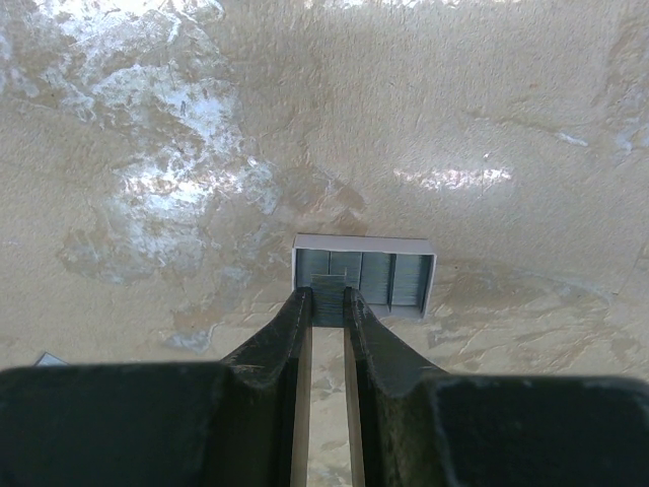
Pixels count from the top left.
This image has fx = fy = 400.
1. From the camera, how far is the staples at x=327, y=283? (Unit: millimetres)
152 mm
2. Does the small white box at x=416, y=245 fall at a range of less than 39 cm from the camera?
yes
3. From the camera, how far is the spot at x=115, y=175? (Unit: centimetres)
14.8 cm
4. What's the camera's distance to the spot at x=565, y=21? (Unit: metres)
0.126 m
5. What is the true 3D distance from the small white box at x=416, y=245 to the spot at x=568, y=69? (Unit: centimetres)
7.8 cm
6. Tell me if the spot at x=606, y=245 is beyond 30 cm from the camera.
no
